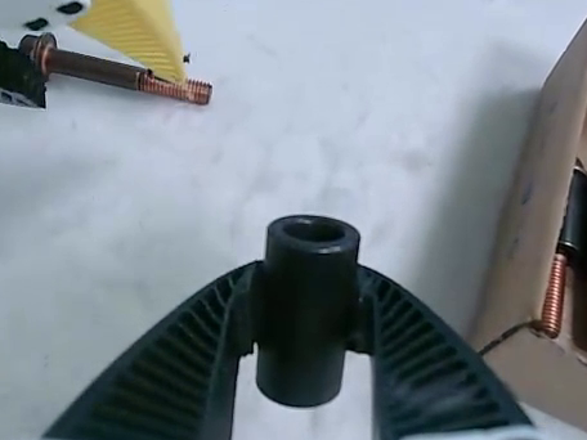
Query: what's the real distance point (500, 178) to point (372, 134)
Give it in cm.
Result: 5.6
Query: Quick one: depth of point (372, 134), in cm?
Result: 24.3
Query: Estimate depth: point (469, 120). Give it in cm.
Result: 25.2
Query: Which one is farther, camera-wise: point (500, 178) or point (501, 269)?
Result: point (500, 178)
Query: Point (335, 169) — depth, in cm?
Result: 23.2
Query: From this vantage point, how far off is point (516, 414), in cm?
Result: 8.5
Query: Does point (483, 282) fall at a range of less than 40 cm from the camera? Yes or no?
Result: Yes
